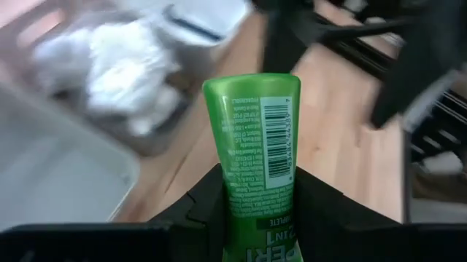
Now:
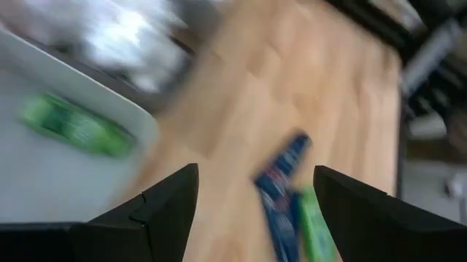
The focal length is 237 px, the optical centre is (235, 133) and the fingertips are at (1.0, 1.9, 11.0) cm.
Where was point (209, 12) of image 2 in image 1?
[202, 60]
